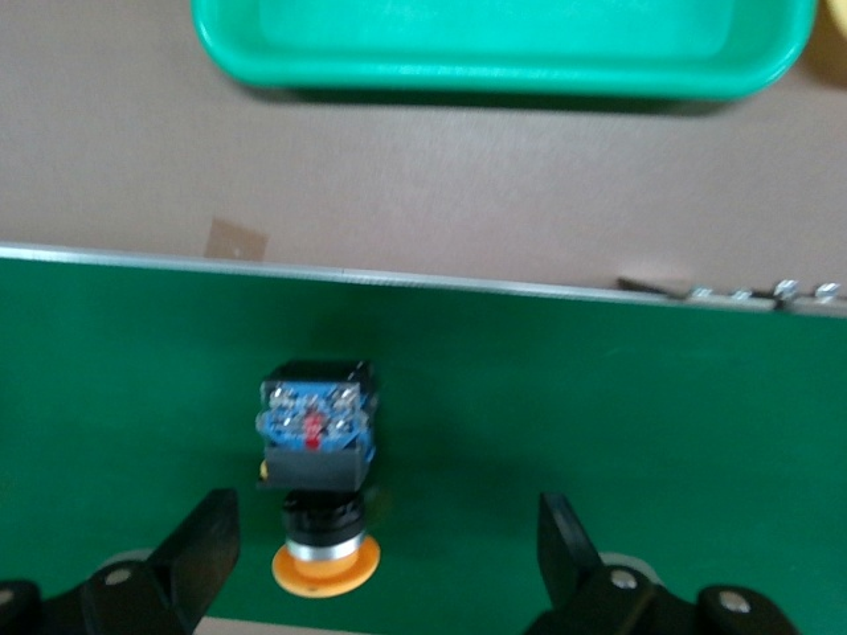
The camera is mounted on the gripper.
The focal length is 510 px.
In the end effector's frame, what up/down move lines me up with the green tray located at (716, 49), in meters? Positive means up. +0.171
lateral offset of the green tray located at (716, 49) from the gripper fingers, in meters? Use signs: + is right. +0.140
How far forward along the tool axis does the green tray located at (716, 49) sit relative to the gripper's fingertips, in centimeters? 7.9
